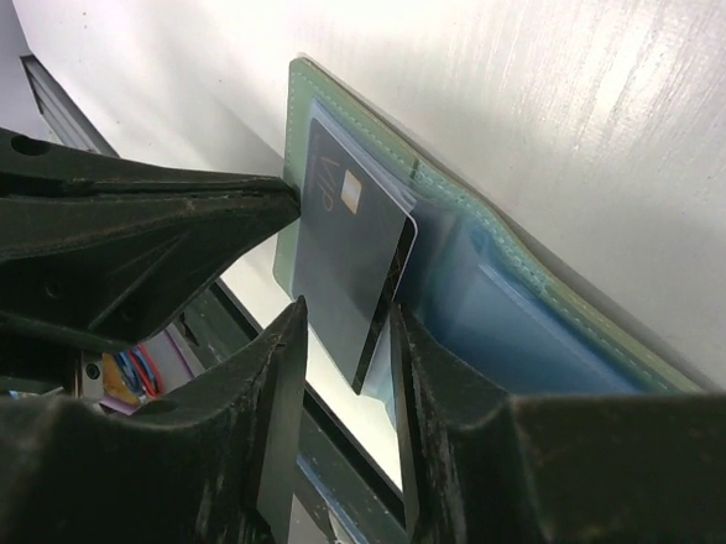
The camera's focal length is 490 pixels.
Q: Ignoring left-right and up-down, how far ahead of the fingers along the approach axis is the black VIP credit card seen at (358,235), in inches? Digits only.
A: 0.7
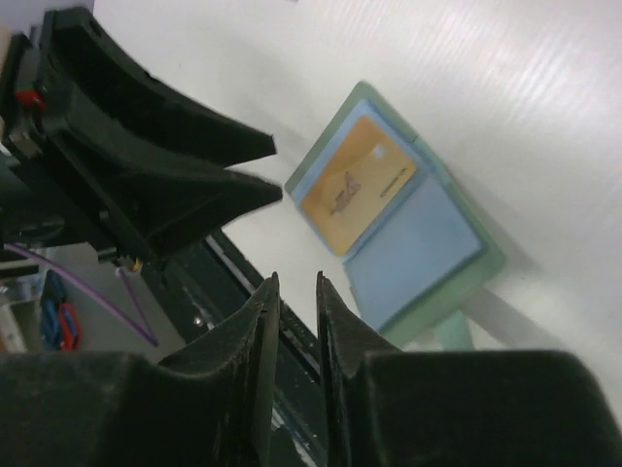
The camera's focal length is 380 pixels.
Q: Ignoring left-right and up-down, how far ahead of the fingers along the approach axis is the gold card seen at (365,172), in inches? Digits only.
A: 4.5
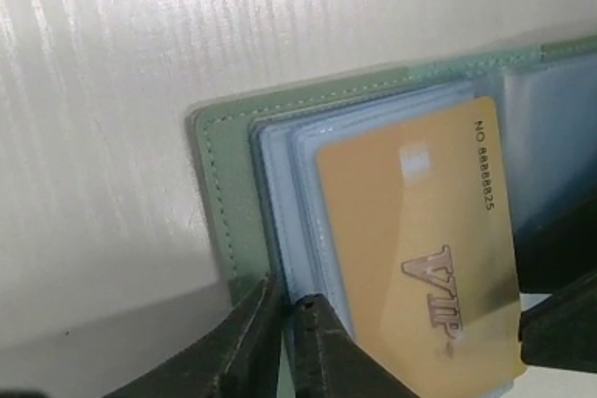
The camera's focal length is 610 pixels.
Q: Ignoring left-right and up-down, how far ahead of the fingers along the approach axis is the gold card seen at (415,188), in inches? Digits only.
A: 1.0
